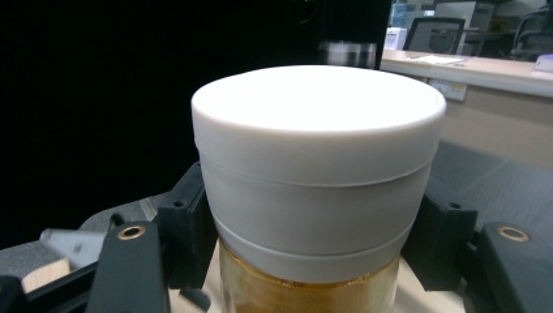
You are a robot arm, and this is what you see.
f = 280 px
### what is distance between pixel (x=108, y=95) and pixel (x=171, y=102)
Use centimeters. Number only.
10.4

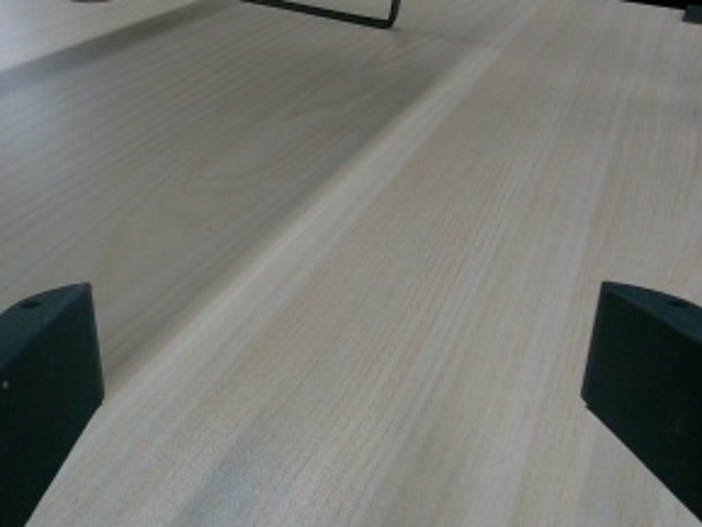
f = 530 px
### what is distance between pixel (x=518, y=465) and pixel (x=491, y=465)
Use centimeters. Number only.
0.8

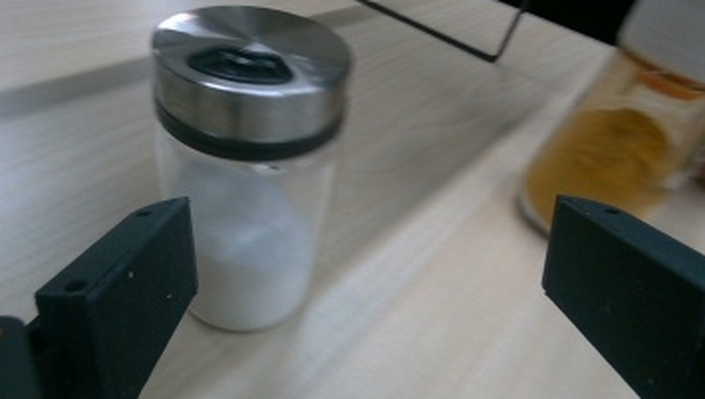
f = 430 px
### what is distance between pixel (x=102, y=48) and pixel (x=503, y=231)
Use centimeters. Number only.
35.2

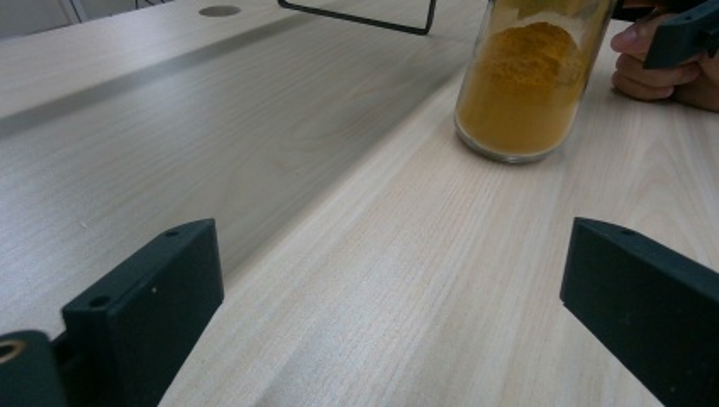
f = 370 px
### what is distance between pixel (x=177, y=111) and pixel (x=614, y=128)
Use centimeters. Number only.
37.0

